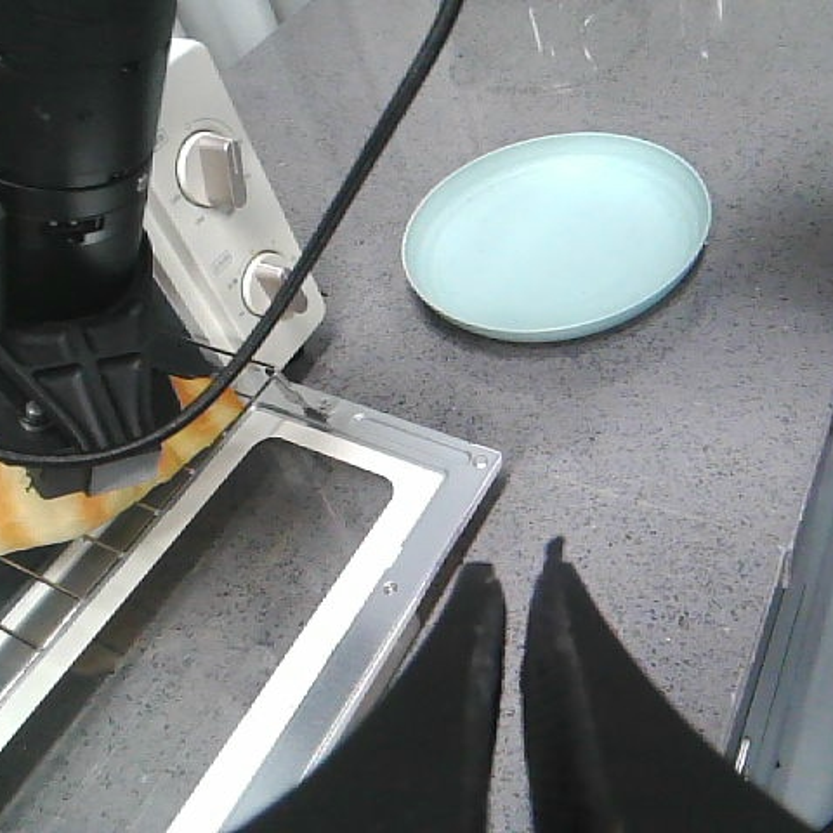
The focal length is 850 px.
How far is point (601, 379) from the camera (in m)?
0.486
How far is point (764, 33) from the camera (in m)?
0.706
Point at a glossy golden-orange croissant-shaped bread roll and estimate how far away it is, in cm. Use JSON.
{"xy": [4, 516], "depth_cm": 35.0}
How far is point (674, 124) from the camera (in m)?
0.643
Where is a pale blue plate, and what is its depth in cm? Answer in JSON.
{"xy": [556, 238], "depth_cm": 56.9}
